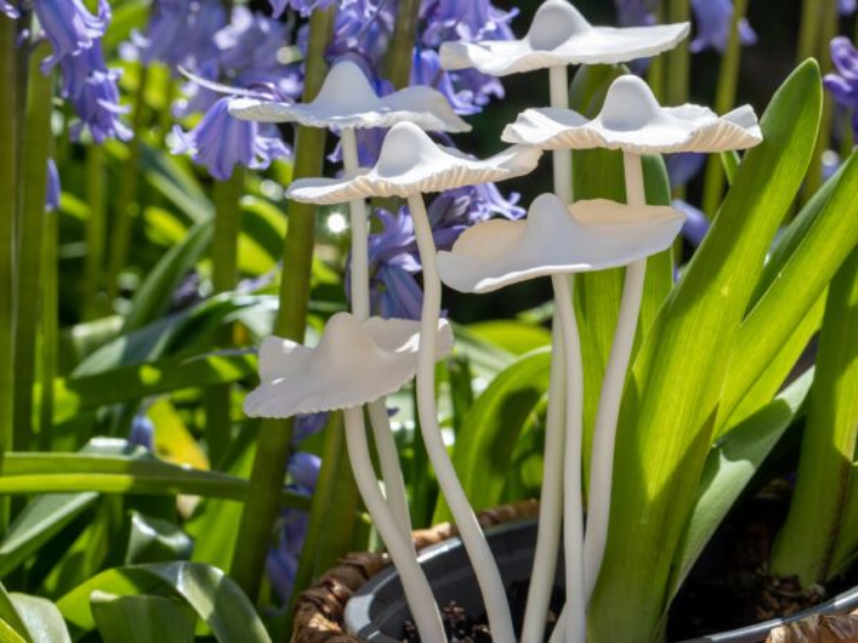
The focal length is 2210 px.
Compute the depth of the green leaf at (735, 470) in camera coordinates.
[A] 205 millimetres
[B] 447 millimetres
[B]

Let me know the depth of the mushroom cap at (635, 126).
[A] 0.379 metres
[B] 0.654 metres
[A]

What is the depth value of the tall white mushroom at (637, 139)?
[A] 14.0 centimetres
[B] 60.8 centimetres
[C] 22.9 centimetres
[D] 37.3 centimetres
[D]

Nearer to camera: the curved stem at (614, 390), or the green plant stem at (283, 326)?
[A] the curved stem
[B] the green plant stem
[A]

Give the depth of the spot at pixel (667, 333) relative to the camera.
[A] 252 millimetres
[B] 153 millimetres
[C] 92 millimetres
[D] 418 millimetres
[D]

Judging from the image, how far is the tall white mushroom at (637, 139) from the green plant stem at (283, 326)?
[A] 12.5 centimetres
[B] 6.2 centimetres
[A]

